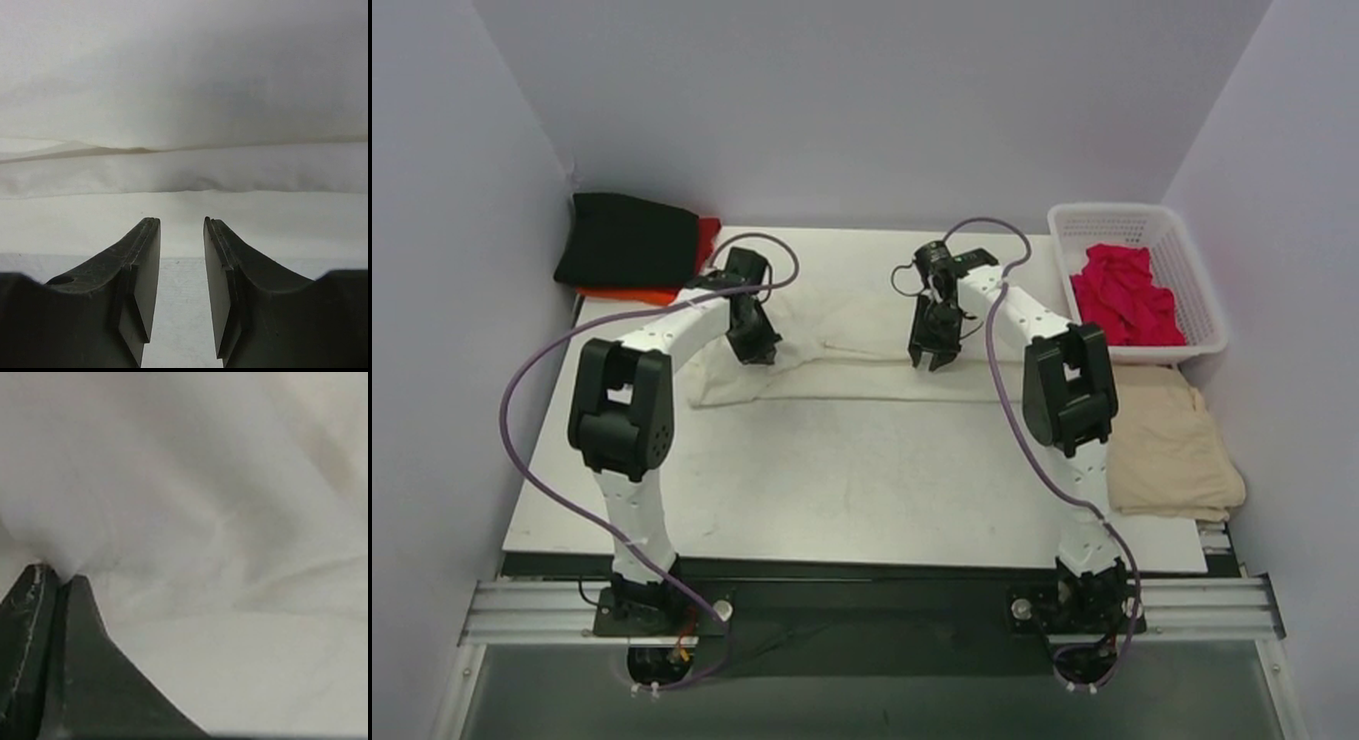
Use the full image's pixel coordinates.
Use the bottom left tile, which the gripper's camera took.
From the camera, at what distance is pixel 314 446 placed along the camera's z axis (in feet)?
0.613

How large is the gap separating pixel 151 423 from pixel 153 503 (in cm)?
2.0

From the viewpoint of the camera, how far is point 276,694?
22.9cm

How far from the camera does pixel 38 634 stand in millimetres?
105

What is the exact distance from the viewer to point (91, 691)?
8.6 centimetres

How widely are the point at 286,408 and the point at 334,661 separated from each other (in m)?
0.088

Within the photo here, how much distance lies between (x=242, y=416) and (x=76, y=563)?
0.051 metres

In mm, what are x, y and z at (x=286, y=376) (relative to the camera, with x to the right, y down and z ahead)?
(23, -41, 173)

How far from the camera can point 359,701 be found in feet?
0.799

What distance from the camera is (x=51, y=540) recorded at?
17.0 cm

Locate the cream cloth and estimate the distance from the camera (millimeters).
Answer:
(105, 422), 163 millimeters

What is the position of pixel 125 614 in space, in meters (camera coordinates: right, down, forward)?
(-0.015, 0.015, 0.190)

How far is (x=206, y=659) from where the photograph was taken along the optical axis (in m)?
0.213

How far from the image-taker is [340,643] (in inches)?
9.01

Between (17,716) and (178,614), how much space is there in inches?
4.81

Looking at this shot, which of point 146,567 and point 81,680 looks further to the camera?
point 146,567

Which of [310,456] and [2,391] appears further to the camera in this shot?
[310,456]
